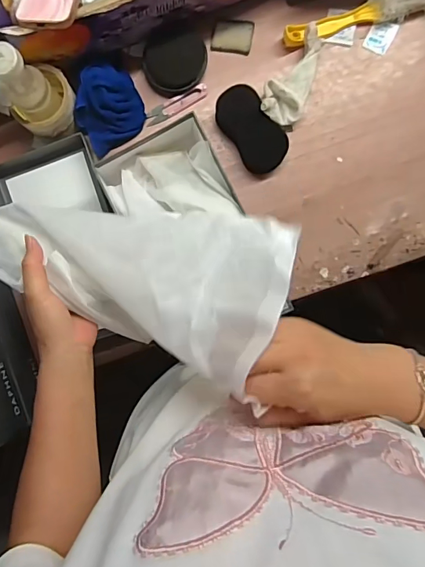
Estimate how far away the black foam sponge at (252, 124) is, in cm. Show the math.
Edge pixels: (225, 90), (277, 167)
Physical span ≈ 13.6 cm
Apparent span = √((277 - 225)² + (167 - 90)²) = 93 px
Focal length ≈ 430 px
Depth = focal length · physical span / apparent span = 430 · 13.6 / 93 = 62.9 cm
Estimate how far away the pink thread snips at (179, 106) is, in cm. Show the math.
Edge pixels: (145, 122), (206, 88)
Physical span ≈ 10.7 cm
Apparent span = √((206 - 145)² + (122 - 88)²) = 70 px
Depth = focal length · physical span / apparent span = 430 · 10.7 / 70 = 65.7 cm
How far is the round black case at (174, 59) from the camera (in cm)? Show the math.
Edge pixels: (174, 31), (174, 96)
Physical span ≈ 9.5 cm
Apparent span = 96 - 31 = 65 px
Depth = focal length · physical span / apparent span = 430 · 9.5 / 65 = 62.8 cm
